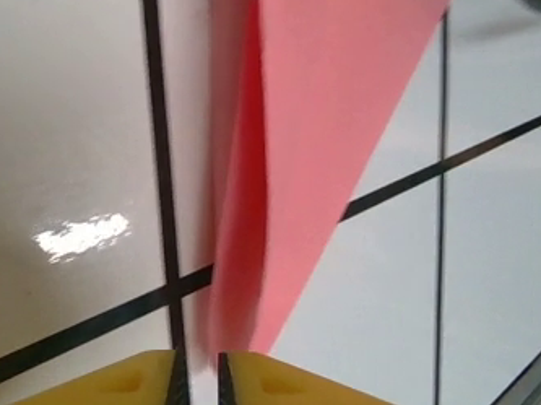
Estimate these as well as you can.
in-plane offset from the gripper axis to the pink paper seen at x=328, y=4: 2.6 cm right and 3.9 cm up
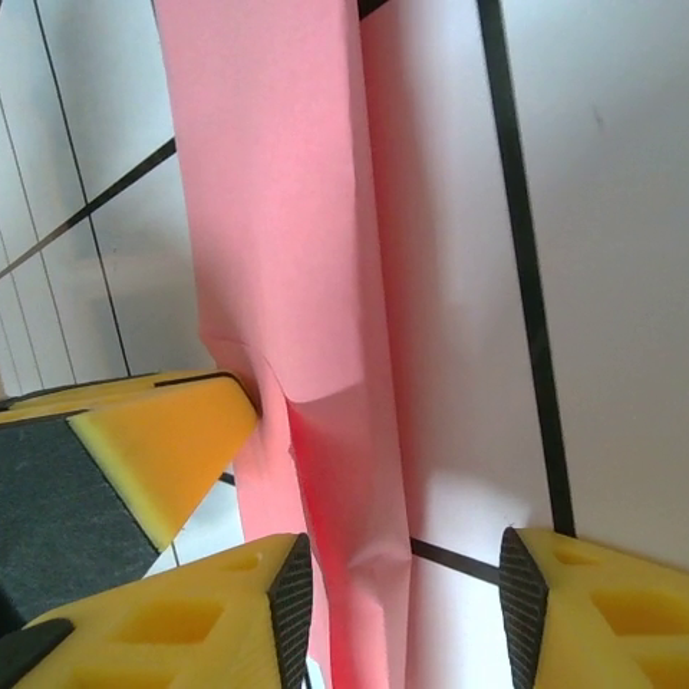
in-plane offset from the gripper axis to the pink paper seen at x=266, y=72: 2.7 cm left and 7.2 cm up
